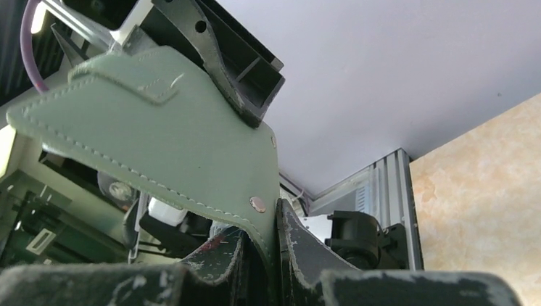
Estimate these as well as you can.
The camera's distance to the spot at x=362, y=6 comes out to 55 cm.
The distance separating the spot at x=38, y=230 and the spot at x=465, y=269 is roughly 565 cm.
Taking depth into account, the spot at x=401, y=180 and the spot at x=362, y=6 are 35 cm apart.
